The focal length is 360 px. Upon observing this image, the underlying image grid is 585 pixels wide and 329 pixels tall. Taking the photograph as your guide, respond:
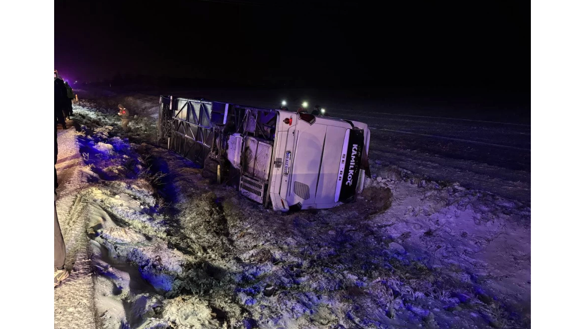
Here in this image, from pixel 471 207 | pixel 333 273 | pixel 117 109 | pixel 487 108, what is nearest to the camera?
pixel 333 273

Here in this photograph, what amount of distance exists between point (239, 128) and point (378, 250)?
432cm

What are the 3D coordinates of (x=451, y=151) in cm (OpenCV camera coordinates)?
(434, -36, 984)

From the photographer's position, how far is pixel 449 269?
5.23 metres

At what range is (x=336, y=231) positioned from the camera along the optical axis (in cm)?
668

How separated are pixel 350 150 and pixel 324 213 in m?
1.45

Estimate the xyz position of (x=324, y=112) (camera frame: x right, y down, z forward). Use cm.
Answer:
(89, -146, 1022)

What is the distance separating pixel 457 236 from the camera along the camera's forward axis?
597 cm

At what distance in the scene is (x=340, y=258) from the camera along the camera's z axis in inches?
220

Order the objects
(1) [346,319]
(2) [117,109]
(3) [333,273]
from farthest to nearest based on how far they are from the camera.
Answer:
1. (2) [117,109]
2. (3) [333,273]
3. (1) [346,319]

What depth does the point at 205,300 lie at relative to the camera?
13.9 ft

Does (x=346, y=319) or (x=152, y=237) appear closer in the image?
(x=346, y=319)

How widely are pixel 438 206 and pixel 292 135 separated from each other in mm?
3032

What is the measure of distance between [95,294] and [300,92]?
26.5 m

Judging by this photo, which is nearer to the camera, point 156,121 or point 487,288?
point 487,288

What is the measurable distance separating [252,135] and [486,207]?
4.78 m

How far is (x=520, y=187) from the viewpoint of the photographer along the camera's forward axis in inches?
276

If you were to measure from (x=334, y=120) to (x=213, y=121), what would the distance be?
381 cm

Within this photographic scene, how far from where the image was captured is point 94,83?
131 feet

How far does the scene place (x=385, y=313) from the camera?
4258 mm

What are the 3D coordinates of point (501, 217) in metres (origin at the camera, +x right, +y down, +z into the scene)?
(3.49, 0.88, 6.01)

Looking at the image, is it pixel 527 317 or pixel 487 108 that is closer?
pixel 527 317

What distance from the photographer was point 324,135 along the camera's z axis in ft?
24.0
